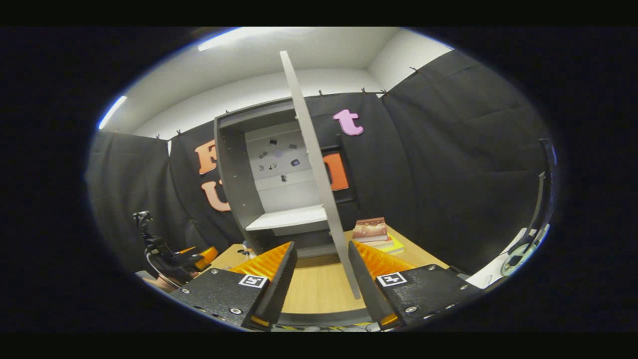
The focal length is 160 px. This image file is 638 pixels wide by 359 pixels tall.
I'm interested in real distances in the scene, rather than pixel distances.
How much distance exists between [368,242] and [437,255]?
0.854m

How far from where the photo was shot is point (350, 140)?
122.5 centimetres

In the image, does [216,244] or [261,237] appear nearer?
[261,237]

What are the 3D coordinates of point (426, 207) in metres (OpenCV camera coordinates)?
(0.907, 0.233, 1.127)

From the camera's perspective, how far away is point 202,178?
1048 millimetres

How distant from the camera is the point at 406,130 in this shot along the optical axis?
115.1cm

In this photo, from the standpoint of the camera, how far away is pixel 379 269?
9.0 centimetres

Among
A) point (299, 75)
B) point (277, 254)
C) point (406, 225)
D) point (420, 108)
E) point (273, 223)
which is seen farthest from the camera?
point (299, 75)

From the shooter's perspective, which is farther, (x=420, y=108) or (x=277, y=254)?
(x=420, y=108)

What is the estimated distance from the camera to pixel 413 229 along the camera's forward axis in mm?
1221

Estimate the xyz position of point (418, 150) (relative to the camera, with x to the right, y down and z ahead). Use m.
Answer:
(0.809, -0.303, 1.097)

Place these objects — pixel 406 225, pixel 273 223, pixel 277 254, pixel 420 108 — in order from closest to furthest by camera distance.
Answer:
pixel 277 254 → pixel 273 223 → pixel 420 108 → pixel 406 225

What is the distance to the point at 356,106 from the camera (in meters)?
1.233

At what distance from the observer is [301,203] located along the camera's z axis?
3.159 feet

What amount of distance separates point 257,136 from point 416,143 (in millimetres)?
1215

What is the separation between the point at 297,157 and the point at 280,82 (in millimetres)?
1484

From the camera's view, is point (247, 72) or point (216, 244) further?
point (247, 72)

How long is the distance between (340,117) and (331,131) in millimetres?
177

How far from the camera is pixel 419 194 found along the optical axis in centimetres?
117.9

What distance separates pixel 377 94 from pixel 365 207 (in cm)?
127.9

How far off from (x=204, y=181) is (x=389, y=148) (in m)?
1.560

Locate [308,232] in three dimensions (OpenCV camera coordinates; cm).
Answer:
(-8.1, 39.7, 109.6)

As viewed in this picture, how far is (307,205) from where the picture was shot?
0.966 meters
